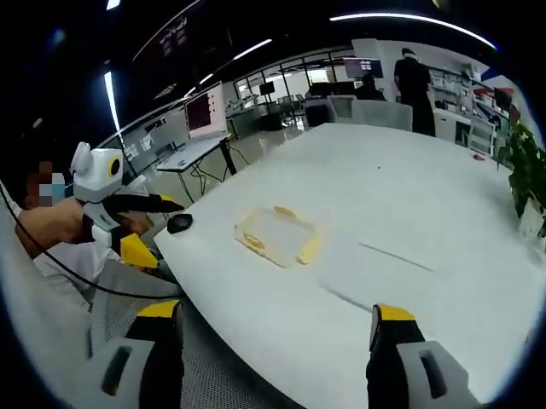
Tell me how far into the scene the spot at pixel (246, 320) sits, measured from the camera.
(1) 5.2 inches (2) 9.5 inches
2
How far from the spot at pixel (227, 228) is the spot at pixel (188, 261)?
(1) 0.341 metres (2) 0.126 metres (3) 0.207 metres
2
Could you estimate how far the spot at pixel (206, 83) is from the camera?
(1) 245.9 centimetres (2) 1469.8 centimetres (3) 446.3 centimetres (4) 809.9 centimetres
3
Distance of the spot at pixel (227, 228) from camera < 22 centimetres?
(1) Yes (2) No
2
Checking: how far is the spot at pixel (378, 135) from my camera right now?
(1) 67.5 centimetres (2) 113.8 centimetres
1
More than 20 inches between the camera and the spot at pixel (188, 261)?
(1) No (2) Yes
1
